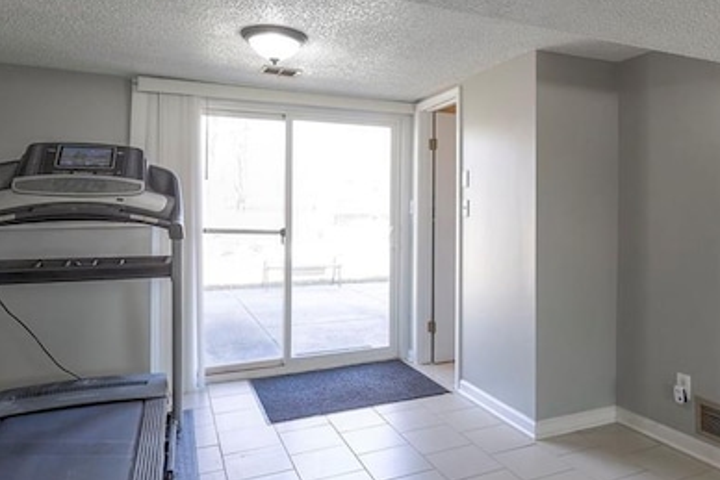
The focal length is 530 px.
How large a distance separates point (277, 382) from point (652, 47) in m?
3.41

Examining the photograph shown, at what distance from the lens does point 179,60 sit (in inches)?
133

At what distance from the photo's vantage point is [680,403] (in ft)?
9.01

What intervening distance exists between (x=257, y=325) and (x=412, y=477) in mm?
2112

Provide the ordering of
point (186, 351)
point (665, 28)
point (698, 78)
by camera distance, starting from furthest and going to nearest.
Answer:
point (186, 351), point (698, 78), point (665, 28)

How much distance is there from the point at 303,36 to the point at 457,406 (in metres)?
2.50

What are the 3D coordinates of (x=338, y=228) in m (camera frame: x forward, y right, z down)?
(4.58, -0.15, -0.10)

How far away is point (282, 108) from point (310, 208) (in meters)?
0.84

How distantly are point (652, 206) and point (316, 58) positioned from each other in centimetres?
221

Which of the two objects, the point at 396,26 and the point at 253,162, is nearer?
the point at 396,26

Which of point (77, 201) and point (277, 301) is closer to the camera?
point (77, 201)

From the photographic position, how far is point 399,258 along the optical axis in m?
4.65

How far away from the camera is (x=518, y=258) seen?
3088 millimetres

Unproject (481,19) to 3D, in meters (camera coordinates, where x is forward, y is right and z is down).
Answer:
(2.40, 0.58, -1.06)

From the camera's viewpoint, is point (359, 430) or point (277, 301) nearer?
point (359, 430)

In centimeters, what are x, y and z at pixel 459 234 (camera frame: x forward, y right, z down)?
(371, 72, -4)

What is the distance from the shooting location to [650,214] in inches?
114

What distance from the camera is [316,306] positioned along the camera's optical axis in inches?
180

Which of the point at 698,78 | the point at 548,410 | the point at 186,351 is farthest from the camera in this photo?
the point at 186,351

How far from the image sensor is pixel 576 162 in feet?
9.89

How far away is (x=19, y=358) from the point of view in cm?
377

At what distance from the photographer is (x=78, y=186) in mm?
2782

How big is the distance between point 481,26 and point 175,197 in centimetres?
191
